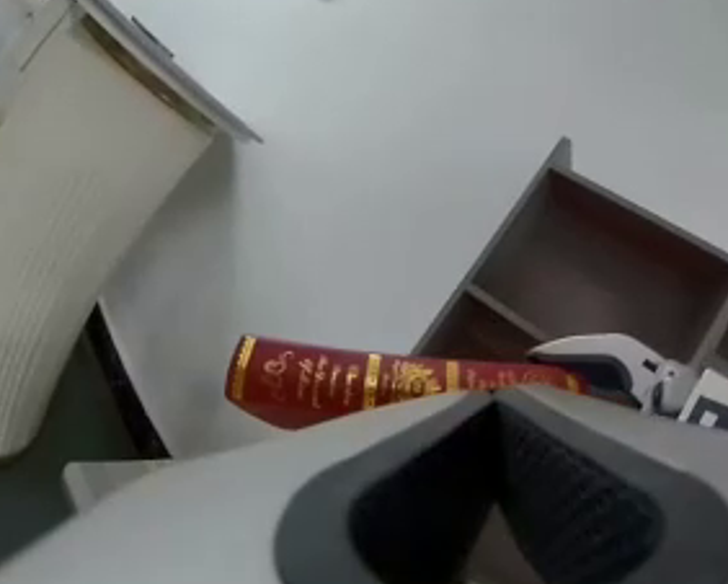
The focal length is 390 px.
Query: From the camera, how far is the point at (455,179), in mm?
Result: 671
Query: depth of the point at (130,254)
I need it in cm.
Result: 103.3
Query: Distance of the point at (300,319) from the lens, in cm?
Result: 74.6
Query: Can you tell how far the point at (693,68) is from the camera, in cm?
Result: 49.1
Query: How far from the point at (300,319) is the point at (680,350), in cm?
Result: 62.8
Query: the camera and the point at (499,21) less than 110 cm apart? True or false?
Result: true
